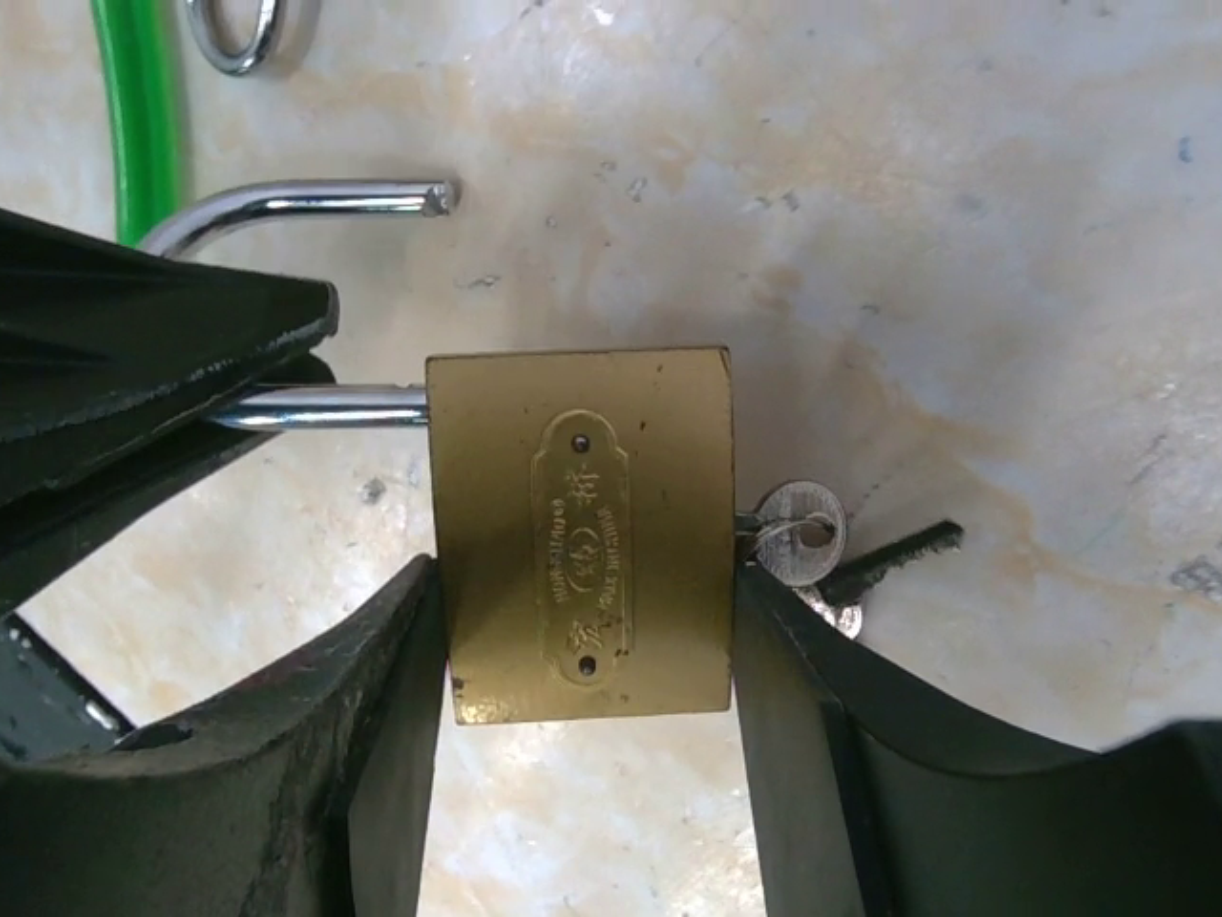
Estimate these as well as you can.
How wide do my fingers need to spread to hold the brass padlock in mm?
48 mm

Say the depth of the brass padlock. Give it in mm.
131 mm

